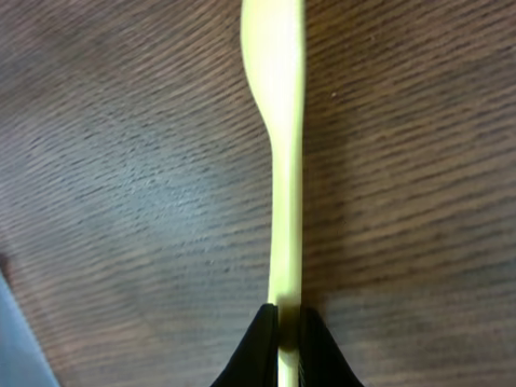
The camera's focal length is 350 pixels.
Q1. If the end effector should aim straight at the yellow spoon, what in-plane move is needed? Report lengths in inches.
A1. 0.2 inches left; 2.8 inches up

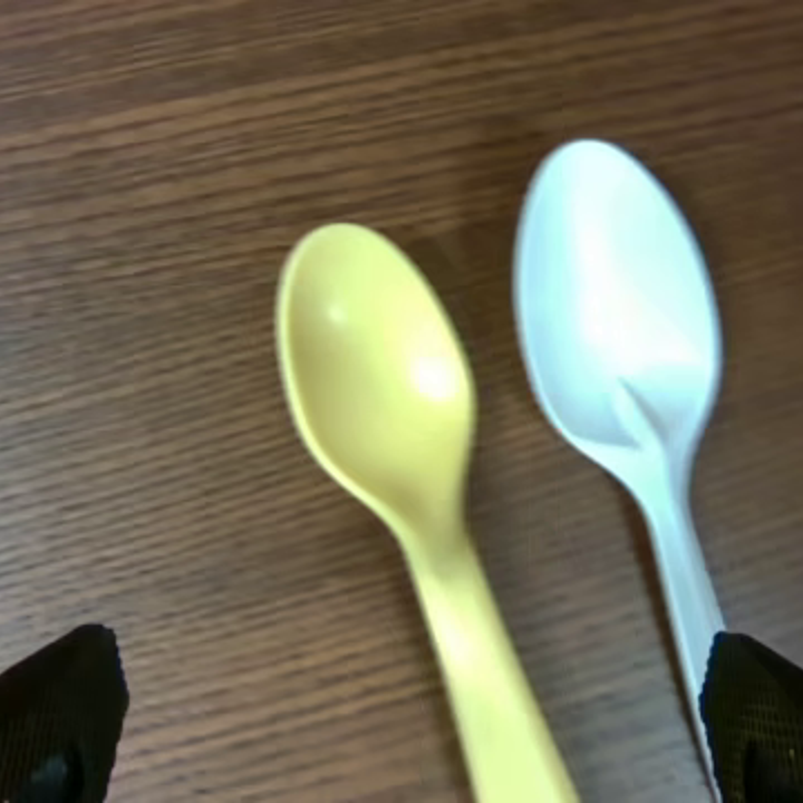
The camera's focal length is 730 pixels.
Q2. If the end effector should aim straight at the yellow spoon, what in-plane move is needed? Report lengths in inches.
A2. 0.3 inches left; 1.0 inches up

